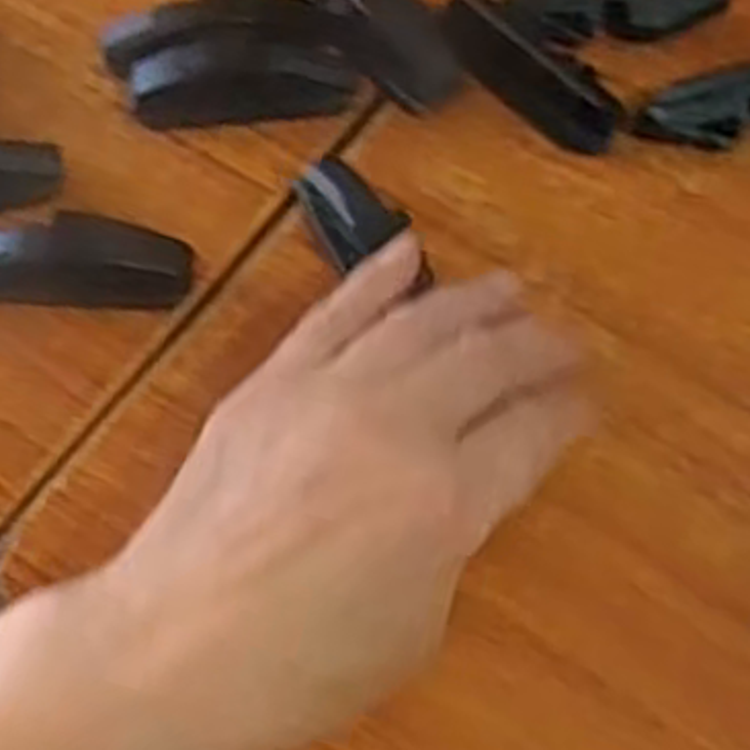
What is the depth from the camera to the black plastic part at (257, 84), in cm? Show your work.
Edge pixels: (124, 90), (355, 72)
Physical size across the view ≈ 7.5 cm
Size in the image = sqrt((355 - 124)^2 + (90 - 72)^2) = 232 px
Focal length ≈ 1350 px
Distance = focal length * physical size / size in the image = 1350 * 7.5 / 232 = 43.6 cm
